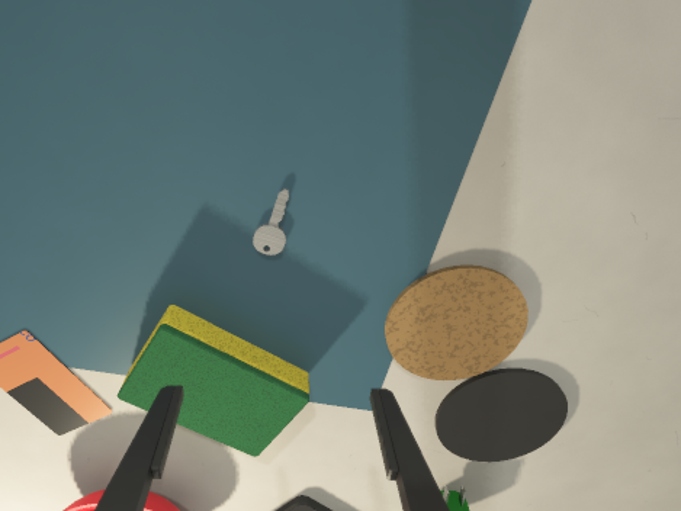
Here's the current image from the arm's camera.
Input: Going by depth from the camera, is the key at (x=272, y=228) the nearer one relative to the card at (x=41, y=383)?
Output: Yes.
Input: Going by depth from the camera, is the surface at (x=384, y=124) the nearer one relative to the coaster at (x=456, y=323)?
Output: Yes.
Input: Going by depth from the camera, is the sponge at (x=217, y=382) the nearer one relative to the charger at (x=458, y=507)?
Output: Yes.
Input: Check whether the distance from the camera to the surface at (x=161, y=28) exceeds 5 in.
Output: Yes.
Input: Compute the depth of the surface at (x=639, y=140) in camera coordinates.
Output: I'd estimate 24.2 cm.
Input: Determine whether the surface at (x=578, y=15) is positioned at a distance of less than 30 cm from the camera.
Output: Yes.
